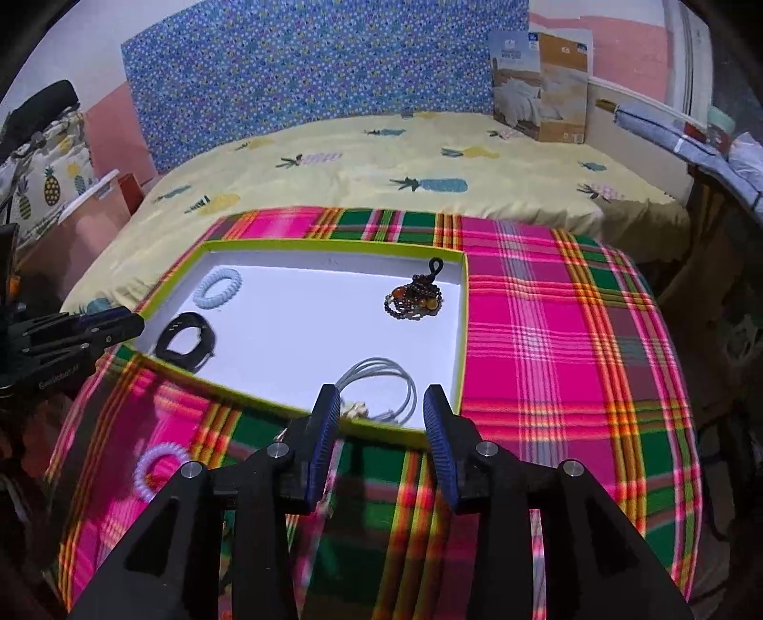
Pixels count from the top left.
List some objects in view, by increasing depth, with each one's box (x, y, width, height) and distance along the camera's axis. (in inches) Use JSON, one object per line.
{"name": "black hair tie", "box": [154, 312, 62, 61], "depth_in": 7.7}
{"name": "gray coiled cable", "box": [335, 357, 82, 68], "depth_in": 7.7}
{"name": "brown beaded bracelet", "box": [384, 257, 60, 63], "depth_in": 8.6}
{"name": "white shallow box", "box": [131, 240, 337, 207], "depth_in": 9.3}
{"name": "light blue spiral hair tie", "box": [193, 268, 49, 42], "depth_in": 10.0}
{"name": "bed", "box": [63, 112, 626, 199], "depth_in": 26.3}

